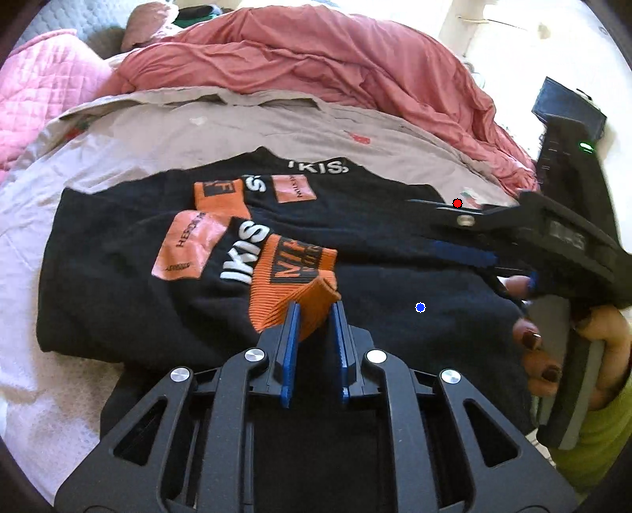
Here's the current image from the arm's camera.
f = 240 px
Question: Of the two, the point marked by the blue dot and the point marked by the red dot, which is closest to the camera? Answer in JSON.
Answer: {"estimate": "point marked by the blue dot"}

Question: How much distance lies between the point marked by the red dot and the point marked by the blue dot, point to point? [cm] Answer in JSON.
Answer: {"estimate_cm": 33.0}

